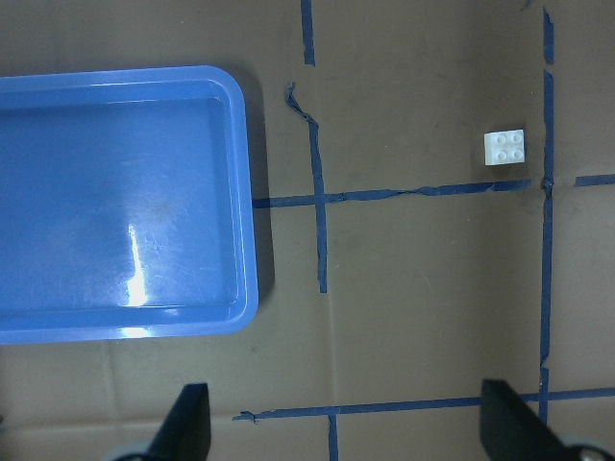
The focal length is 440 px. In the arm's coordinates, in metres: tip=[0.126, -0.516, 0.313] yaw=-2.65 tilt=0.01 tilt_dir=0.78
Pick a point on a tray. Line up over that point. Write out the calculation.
Tray: pixel (115, 192)
Going straight down, the gripper lands at: (326, 256)
Error right in the picture ~ -0.219 m
Error up in the picture ~ 0.072 m
Picture right, in the arm's axes = (cos(yaw), sin(yaw)) = (cos(-2.65), sin(-2.65)) = (-0.882, -0.472)
Picture up, in the arm's axes = (-sin(yaw), cos(yaw)) = (0.472, -0.882)
Move = error right * picture right + error up * picture up = -0.219 * (-0.882, -0.472) + 0.072 * (0.472, -0.882) = (0.227, 0.040) m
New position = tip + move = (0.126, -0.516) + (0.227, 0.040) = (0.353, -0.476) m
Distance to move = sqrt(0.227**2 + 0.040**2) = 0.230 m
Lined up before the move (within 0.02 m)? 0.230 >= 0.02, so no
